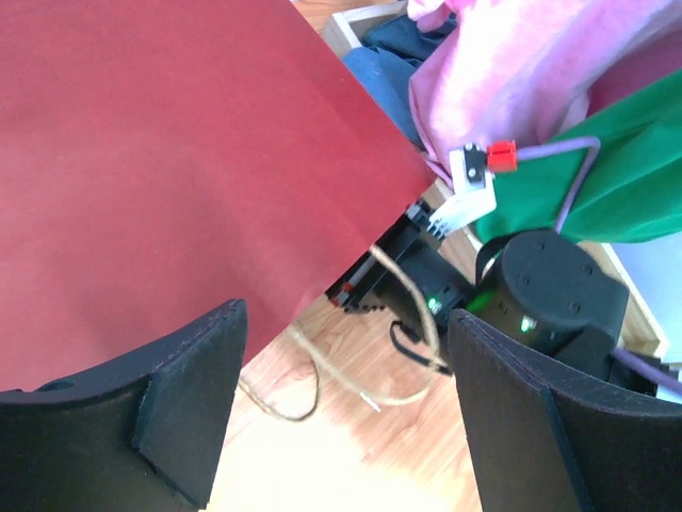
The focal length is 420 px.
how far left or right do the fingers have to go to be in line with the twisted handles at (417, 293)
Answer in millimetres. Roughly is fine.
right by 46
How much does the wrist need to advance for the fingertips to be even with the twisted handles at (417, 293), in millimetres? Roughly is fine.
82
